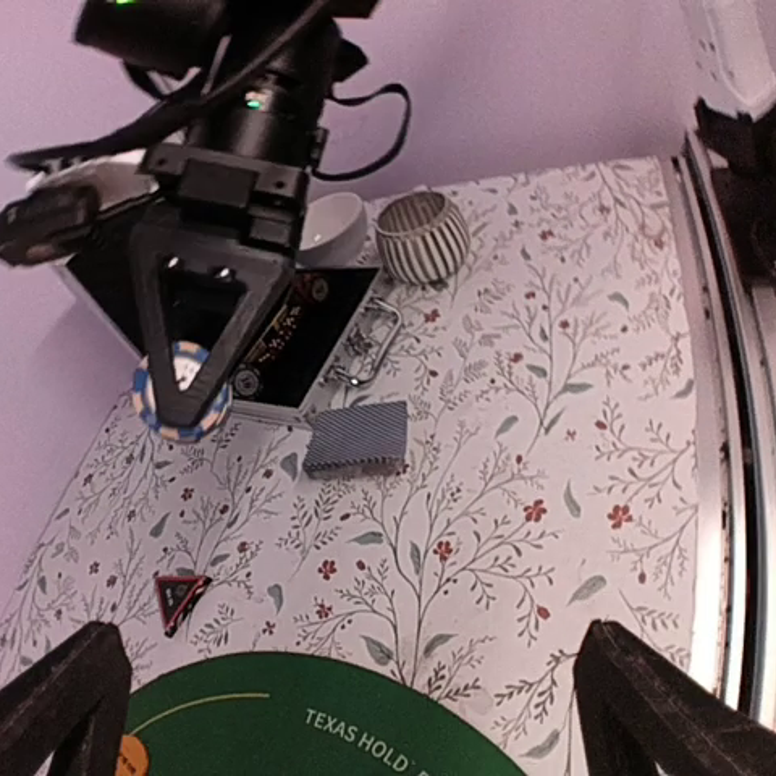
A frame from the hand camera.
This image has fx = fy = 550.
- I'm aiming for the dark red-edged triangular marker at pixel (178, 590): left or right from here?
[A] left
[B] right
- A
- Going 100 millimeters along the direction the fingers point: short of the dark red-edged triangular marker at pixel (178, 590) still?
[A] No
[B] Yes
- B
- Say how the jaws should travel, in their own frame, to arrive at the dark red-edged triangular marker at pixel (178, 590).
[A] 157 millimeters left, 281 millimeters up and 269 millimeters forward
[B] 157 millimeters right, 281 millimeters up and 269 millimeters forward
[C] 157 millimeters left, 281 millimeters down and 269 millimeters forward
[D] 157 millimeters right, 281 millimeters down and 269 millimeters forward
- C
